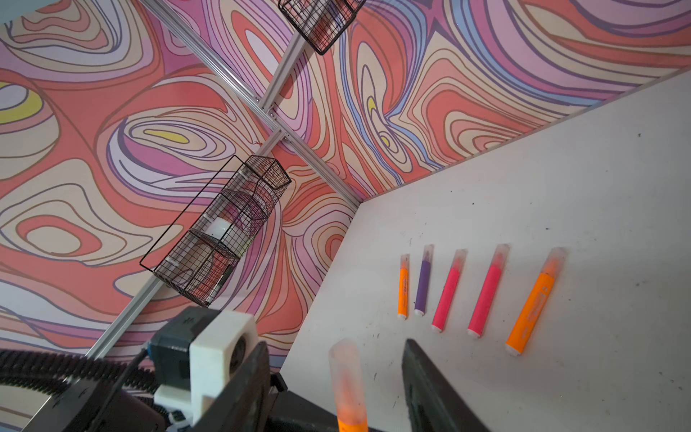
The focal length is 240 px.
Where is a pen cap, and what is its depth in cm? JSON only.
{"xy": [552, 266], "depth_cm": 29.4}
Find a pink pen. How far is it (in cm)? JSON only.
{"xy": [476, 326], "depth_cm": 31.7}
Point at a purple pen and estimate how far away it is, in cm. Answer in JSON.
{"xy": [423, 284], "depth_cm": 42.9}
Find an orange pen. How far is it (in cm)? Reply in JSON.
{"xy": [519, 336], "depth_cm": 27.4}
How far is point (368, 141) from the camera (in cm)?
72.3
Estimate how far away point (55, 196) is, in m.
0.525
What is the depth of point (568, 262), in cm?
29.3
